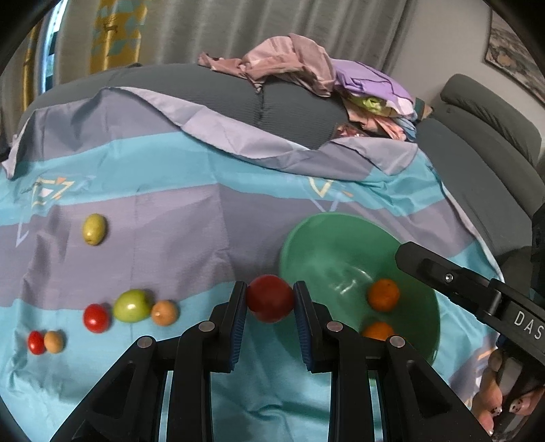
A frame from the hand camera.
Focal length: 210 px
> If the photo were cut vertically halfway between the red apple seen at column 269, row 298 and the yellow-green fruit seen at column 94, row 228, would the yellow-green fruit seen at column 94, row 228 be on the right or left piece?
A. left
B. right
A.
> To place a cup beside the green apple seen at column 132, row 305 on the side away from the red apple seen at column 269, row 298, should it go right or left of the green apple seen at column 132, row 305 in the image?
A. left
B. right
A.
> Calling sorted(objects, key=lambda o: o.y) on pixel coordinates with y pointing down, which is last, the yellow-green fruit seen at column 94, row 228 or the green apple seen at column 132, row 305?
A. the yellow-green fruit
B. the green apple
B.
> Considering only the red apple seen at column 269, row 298 and the yellow-green fruit seen at column 94, row 228, is the yellow-green fruit seen at column 94, row 228 in the foreground or the background?
A. the background
B. the foreground
A.
